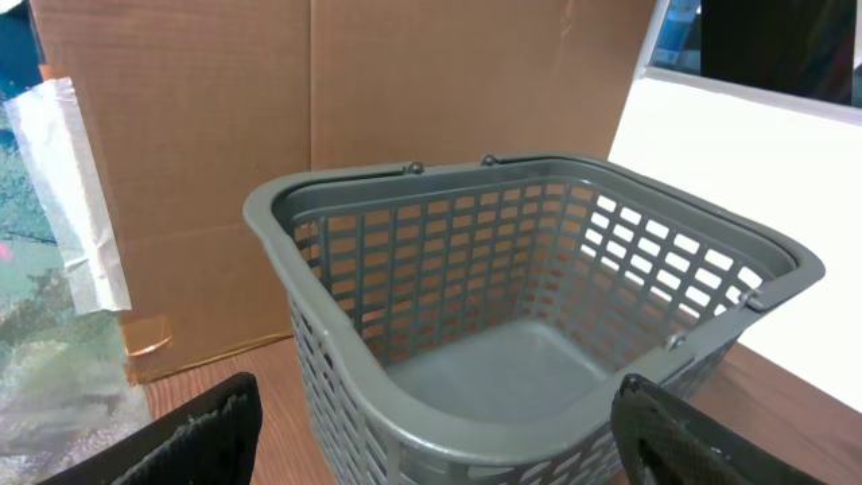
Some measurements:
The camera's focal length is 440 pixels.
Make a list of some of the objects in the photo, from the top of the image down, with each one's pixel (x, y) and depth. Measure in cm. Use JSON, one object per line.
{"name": "brown cardboard sheet", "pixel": [430, 81], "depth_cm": 53.3}
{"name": "brown cardboard sheet", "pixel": [189, 107], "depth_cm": 39.6}
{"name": "gray plastic basket", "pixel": [484, 322], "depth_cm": 58.7}

